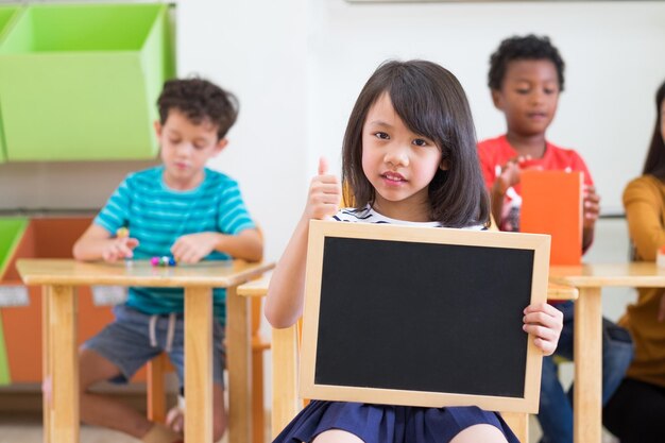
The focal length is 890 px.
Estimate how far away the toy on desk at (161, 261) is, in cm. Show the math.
Edge pixels: (149, 261), (176, 261)
True size ≈ 6.4 cm
Size in pixels = 176 − 149 = 27 px
Distance from the camera = focal length × true size / size in pixels = 890 × 6.4 / 27 = 211.0 cm
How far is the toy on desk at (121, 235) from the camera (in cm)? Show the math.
Edge pixels: (123, 226), (126, 264)
True size ≈ 9.5 cm
Size in pixels = √((126 − 123)² + (264 − 226)²) = 38 px
Distance from the camera = focal length × true size / size in pixels = 890 × 9.5 / 38 = 222.5 cm
